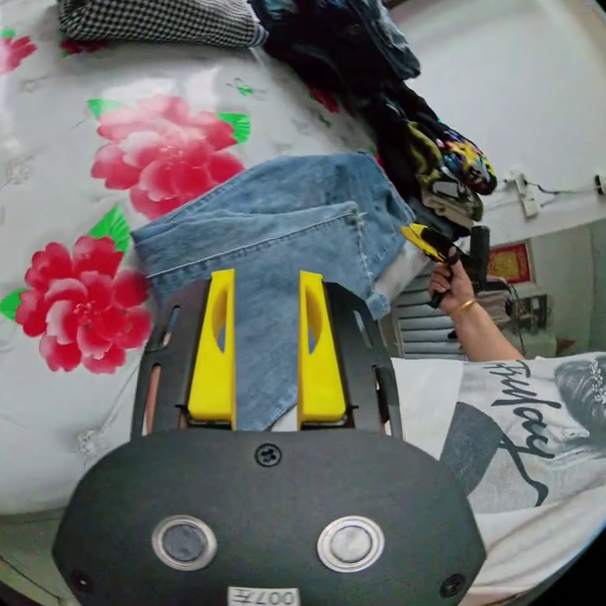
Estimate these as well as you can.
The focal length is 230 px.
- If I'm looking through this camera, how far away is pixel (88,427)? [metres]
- 0.122 m.
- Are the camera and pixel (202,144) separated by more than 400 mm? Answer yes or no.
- No.
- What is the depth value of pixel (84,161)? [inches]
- 4.9 in.
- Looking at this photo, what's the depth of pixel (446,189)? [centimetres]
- 58.2 cm.
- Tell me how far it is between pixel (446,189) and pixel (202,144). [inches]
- 26.8 in.
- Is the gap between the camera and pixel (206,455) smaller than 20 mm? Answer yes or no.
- No.
